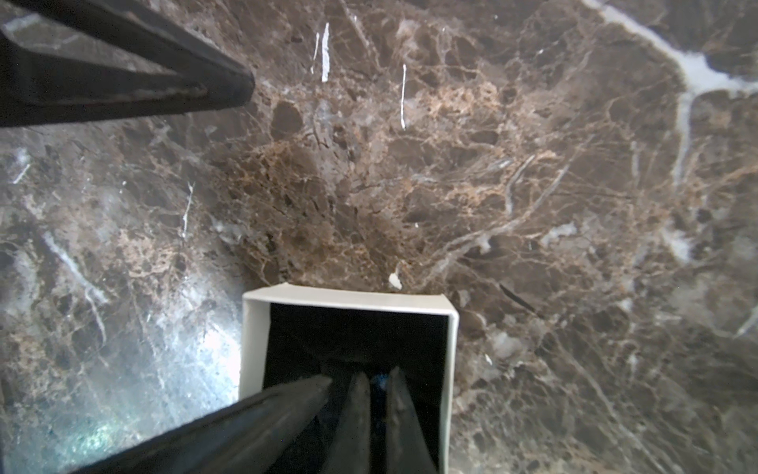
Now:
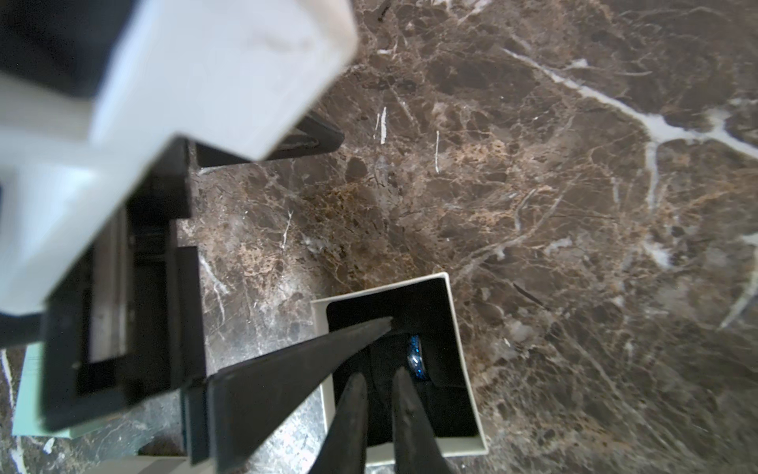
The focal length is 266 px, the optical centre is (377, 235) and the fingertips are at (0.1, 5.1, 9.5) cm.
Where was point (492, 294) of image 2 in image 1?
[472, 299]
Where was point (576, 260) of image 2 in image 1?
[579, 252]
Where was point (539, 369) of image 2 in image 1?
[526, 391]
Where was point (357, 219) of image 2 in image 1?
[290, 196]
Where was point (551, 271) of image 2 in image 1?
[547, 268]
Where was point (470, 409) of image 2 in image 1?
[438, 444]
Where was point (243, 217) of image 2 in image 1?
[120, 190]
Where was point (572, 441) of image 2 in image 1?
[558, 471]
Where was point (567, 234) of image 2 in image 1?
[570, 218]
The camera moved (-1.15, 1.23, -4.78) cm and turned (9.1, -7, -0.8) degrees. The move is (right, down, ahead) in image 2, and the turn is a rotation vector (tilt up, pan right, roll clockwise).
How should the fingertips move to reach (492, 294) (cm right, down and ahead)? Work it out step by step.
Match in image 1: (472, 299)
Lens distortion: small
Corrected for the turn = (472, 299) rotated by (-9.1, 7, 0.8) degrees = (516, 353)
Disparity in y = 353 - 294 = 59 px
Pixels from centre = 353 - 235 = 118 px
Depth = (focal length · move down - pixels from centre · move ahead) / disparity = (266 · 1.23 - 118 · (-4.78)) / 59 = (327.18 - (-564.04)) / 59 = 891.22 / 59 = 15.1 cm
Right of the camera ≈ 6.5 cm
Down from the camera ≈ 3.1 cm
Offset = (right, down, depth) - fingertips = (6.5, 3.1, 15.1) - (0.1, 5.1, 9.5) = (6.4, -2.0, 5.6) cm
Between the fingers? no
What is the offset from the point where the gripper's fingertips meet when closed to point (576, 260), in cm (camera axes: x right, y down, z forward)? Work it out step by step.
Match in image 1: (579, 252)
Lens distortion: small
Corrected for the turn = (579, 252) rotated by (-9.1, 7, 0.8) degrees = (642, 303)
Disparity in x = 642 - 576 = 66 px
Pixels from centre = 642 - 377 = 265 px
Depth = (focal length · move right - pixels from centre · move ahead) / disparity = (266 · (-1.15) - 265 · (-4.78)) / 66 = (-305.9 - (-1266.7)) / 66 = 960.8 / 66 = 14.6 cm
Right of the camera = (x - centre x) · depth / focal length = (576 - 377) · 14.6 / 266 = 10.9 cm
Down from the camera = (y - centre y) · depth / focal length = (260 - 235) · 14.6 / 266 = 1.4 cm
Offset = (right, down, depth) - fingertips = (10.9, 1.4, 14.6) - (0.1, 5.1, 9.5) = (10.8, -3.7, 5.1) cm
Between the fingers? no
